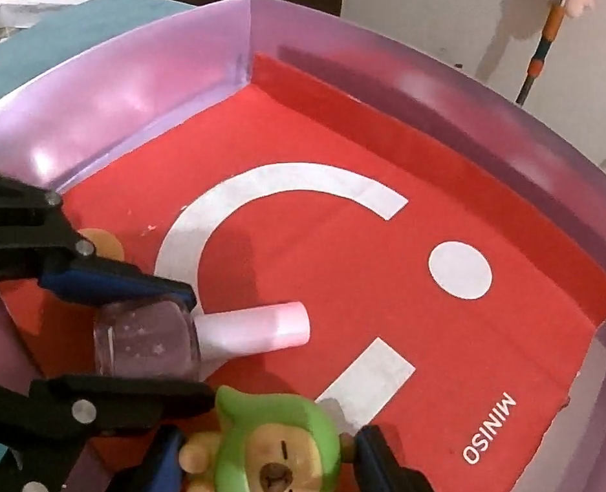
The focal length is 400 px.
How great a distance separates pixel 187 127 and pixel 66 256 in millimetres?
133

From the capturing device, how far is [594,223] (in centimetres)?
15.3

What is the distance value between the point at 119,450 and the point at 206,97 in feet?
0.701

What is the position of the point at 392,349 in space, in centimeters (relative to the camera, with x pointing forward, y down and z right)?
(15.2, 4.0, 3.6)

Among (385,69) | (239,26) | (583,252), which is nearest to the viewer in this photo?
(583,252)

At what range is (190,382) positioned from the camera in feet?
0.381

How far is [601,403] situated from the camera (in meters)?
0.144

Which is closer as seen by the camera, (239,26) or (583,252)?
(583,252)

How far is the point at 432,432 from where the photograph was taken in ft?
0.431

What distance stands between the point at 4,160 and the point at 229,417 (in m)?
0.173

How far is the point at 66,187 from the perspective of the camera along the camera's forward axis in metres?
0.193

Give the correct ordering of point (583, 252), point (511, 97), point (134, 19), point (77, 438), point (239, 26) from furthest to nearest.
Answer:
point (511, 97) → point (134, 19) → point (239, 26) → point (583, 252) → point (77, 438)

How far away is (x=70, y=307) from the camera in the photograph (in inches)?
5.84

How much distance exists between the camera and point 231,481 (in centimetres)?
8.9

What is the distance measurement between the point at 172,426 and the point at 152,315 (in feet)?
0.137

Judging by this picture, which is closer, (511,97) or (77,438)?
(77,438)

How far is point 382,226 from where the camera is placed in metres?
0.190

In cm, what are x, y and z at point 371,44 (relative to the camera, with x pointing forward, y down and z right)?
(19.2, -11.0, 3.8)

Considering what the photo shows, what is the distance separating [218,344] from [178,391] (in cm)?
2.5

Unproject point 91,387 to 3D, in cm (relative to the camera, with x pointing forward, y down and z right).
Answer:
(9.2, 3.7, -5.8)

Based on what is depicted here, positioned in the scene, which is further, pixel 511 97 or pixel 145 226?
pixel 511 97

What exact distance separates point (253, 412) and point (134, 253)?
0.105 m

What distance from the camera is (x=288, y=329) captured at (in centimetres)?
13.9
